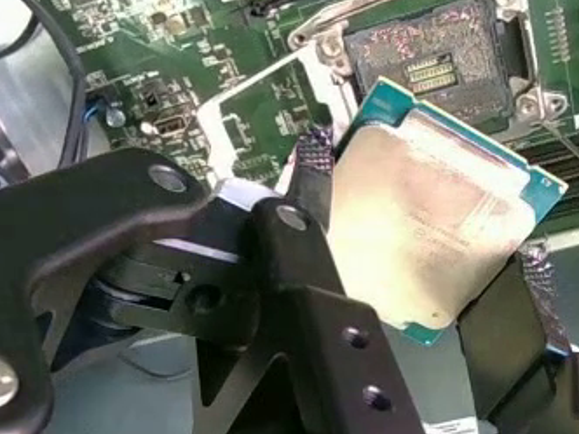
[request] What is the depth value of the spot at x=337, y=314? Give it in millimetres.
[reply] 88 mm
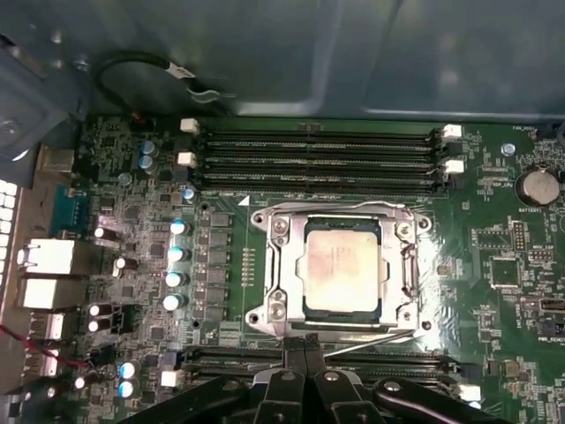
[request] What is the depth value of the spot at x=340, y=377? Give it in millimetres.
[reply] 112 mm
